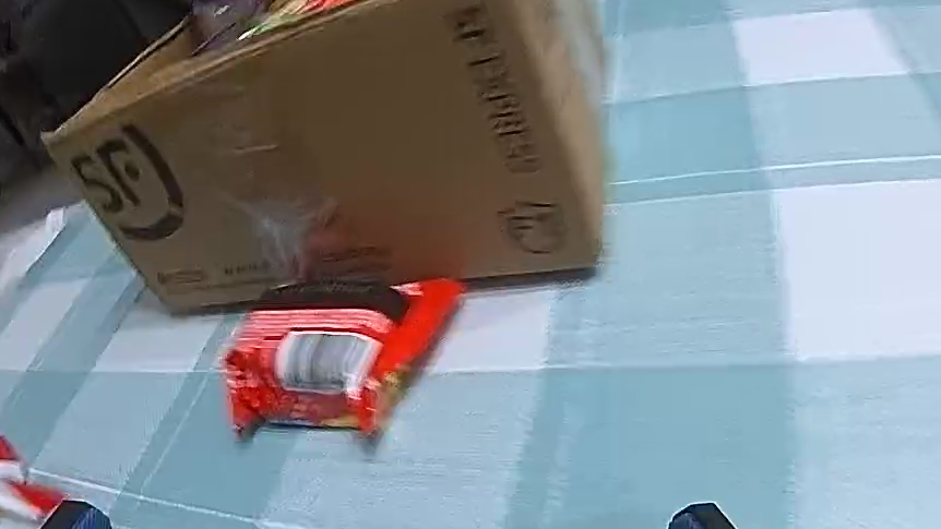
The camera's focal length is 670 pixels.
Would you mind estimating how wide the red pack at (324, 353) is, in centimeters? ~4.8 centimeters
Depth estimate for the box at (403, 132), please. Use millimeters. ~189 millimeters
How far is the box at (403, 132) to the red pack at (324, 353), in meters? ~0.070 meters
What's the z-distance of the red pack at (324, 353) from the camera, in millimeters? ~201 millimeters
